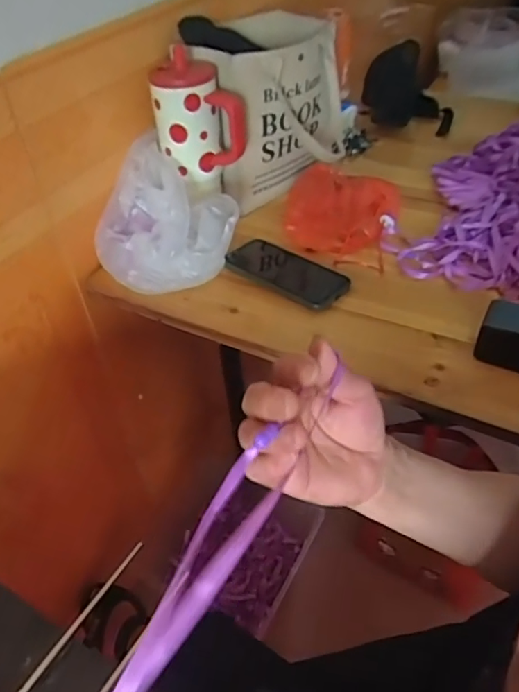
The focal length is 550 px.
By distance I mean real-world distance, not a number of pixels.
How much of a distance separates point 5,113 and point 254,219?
37.1cm

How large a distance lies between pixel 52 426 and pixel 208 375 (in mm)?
517

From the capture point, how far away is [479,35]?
1.845m

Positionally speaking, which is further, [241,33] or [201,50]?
[241,33]

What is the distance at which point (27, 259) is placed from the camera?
2.280ft

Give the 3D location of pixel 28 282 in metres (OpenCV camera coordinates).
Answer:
(-0.297, -0.082, 0.703)

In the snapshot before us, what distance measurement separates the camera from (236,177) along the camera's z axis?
833 mm

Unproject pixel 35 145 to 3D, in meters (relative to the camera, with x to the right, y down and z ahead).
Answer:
(-0.264, -0.237, 0.646)

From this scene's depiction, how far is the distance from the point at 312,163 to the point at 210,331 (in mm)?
373

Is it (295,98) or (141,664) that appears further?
(295,98)

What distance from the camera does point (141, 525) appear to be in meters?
1.141

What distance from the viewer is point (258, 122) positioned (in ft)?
2.571

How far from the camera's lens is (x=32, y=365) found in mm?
758

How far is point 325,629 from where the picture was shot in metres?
1.047

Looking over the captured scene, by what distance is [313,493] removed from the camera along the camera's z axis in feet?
1.126

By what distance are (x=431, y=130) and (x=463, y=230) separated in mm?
398

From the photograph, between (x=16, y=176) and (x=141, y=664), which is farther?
(x=16, y=176)

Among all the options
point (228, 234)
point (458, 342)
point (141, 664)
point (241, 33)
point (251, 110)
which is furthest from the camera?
point (241, 33)

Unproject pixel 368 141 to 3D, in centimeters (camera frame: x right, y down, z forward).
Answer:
(20.2, -37.8, 101.1)

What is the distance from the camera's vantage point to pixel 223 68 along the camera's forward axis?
0.718 meters

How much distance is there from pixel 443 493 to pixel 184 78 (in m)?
0.598

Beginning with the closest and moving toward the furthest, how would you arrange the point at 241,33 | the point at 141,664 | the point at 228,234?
the point at 141,664 → the point at 228,234 → the point at 241,33

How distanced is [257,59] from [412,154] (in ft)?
1.334
